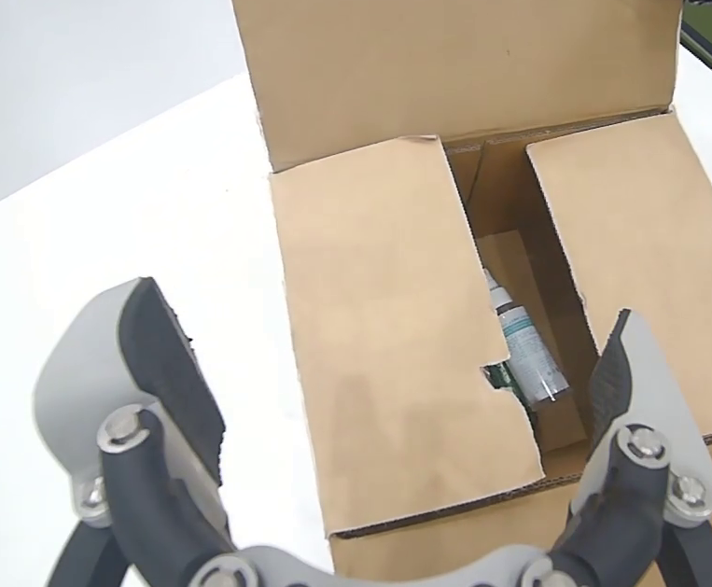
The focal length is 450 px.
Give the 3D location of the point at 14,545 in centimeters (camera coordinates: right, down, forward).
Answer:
(-29.1, 21.4, 38.2)

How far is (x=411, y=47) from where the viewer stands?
287mm

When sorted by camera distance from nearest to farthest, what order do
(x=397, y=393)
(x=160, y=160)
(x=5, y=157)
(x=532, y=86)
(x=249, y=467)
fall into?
(x=397, y=393), (x=532, y=86), (x=249, y=467), (x=160, y=160), (x=5, y=157)

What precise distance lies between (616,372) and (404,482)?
0.159 m

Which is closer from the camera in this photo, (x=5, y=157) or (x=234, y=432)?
(x=234, y=432)

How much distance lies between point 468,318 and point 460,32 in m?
0.189

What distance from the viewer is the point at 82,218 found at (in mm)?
489

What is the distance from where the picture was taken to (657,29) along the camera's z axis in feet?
0.958

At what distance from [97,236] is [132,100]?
1.094m

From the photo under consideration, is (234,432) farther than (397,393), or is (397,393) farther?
(234,432)

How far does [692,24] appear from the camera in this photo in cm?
81.9

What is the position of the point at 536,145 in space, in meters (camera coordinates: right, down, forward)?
(0.132, -0.109, 0.316)

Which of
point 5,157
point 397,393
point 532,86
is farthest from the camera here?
point 5,157

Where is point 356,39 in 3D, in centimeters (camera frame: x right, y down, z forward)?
(0.0, -16.2, 28.3)

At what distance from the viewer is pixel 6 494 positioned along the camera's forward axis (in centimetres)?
39.8

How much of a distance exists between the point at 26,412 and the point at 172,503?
45.0cm

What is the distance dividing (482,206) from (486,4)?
0.164 metres

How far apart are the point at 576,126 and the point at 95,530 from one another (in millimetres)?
357

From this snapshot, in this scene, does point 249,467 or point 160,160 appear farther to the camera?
point 160,160

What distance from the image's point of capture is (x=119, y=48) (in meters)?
1.440

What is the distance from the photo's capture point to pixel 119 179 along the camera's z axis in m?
0.503

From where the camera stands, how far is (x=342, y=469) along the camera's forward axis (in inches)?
9.38

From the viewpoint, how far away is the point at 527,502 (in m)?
0.230
